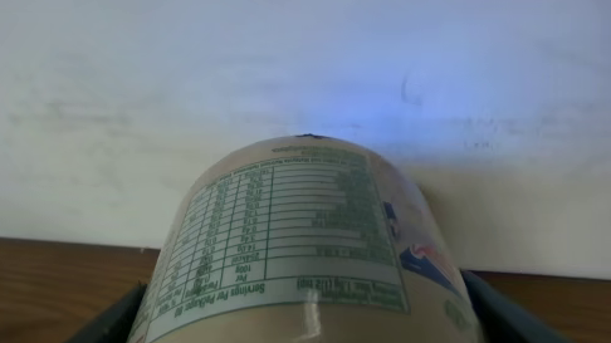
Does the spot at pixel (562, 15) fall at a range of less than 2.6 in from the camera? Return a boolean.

False

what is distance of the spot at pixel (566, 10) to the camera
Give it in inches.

6 in.

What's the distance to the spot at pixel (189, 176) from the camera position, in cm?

27 cm.

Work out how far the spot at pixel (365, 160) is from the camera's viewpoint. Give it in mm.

89 mm.

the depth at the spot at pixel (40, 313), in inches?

12 in.

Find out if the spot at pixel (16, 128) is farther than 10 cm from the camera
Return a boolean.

True

